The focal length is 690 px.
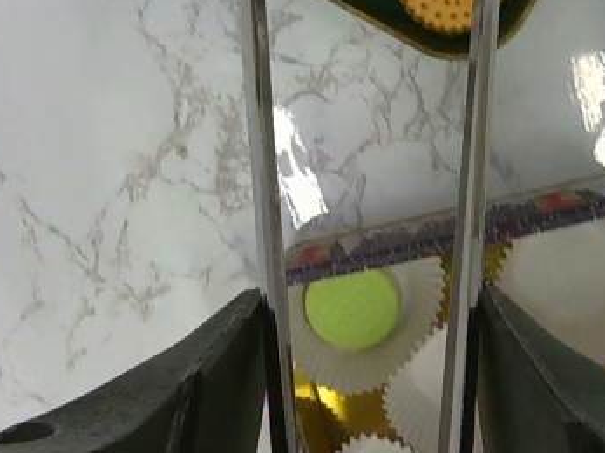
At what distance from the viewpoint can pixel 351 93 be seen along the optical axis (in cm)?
30.9

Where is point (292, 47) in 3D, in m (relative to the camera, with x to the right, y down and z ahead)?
(-0.004, -0.080, 0.308)

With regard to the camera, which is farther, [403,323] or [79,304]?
[79,304]

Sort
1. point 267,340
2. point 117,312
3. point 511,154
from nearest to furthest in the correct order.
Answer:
point 267,340 → point 511,154 → point 117,312

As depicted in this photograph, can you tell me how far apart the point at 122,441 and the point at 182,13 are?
10.60 inches

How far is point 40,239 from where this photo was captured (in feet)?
1.162

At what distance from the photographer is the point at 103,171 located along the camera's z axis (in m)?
0.339

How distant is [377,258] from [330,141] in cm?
6.9

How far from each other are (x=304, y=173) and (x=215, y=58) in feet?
0.216

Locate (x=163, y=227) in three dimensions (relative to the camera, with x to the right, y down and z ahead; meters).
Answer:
(-0.067, 0.000, 0.342)

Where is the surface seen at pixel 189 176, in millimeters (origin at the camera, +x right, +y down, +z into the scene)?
(-53, -24, 333)

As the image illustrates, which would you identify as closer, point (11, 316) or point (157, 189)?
point (157, 189)

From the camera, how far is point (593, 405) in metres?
0.080

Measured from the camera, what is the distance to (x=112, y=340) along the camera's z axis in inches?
14.32

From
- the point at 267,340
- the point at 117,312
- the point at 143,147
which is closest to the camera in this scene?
the point at 267,340

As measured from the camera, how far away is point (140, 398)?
0.090m

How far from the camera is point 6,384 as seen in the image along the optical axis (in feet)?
1.251

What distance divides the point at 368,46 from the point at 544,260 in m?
0.122

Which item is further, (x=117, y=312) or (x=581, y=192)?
(x=117, y=312)

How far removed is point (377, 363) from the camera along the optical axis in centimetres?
31.6

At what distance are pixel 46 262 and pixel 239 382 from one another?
10.50 inches

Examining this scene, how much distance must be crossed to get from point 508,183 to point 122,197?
0.184m

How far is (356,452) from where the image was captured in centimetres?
32.1
